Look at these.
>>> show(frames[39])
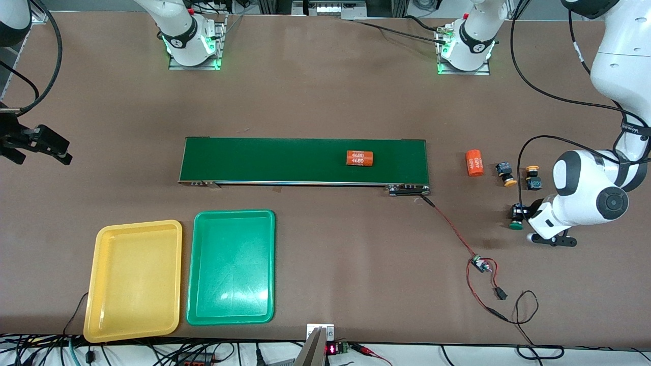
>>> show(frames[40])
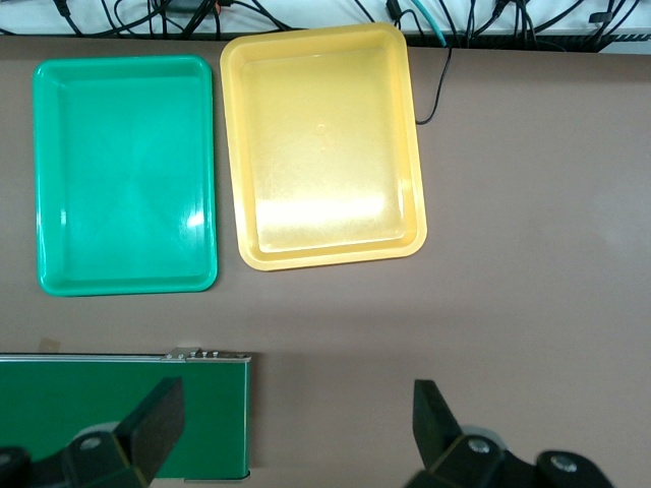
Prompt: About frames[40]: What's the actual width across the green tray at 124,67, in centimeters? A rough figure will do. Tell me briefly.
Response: Around 25 centimeters across.

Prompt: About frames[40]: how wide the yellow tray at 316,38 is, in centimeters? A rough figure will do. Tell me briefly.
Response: 26 centimeters wide.

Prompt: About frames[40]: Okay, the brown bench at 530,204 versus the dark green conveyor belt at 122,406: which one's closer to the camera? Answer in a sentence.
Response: The dark green conveyor belt sits closer.

